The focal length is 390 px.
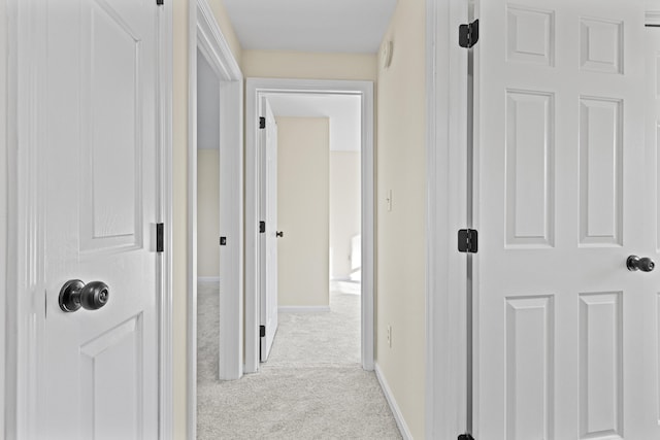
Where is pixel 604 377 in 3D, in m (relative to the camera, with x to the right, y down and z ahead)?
(1.09, 0.63, 1.56)

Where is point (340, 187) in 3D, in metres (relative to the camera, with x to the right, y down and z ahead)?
(0.19, -0.58, 6.94)

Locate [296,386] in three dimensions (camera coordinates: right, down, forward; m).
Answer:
(-0.22, 1.08, 2.53)

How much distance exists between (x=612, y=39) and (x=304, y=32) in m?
1.69

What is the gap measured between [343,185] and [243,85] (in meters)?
4.25

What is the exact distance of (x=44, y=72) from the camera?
759 mm

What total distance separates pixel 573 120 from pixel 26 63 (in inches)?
66.3

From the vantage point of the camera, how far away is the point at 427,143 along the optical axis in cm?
159

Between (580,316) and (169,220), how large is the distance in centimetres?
160

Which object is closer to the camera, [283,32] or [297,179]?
[283,32]

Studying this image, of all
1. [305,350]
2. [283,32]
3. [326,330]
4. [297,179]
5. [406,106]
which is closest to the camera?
[406,106]

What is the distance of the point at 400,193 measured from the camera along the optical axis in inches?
83.2

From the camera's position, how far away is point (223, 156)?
2658 millimetres

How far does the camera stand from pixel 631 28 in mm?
1551

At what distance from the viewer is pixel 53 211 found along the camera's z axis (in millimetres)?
783

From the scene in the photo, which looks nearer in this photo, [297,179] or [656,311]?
[656,311]

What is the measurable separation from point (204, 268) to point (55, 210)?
6.39 meters

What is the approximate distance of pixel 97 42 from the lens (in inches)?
37.4

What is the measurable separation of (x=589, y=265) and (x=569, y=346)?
0.32m

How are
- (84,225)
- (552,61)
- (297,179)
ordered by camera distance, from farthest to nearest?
(297,179) > (552,61) > (84,225)

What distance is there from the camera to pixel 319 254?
461 cm

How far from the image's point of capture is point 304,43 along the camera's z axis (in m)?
2.69

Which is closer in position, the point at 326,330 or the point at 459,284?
the point at 459,284
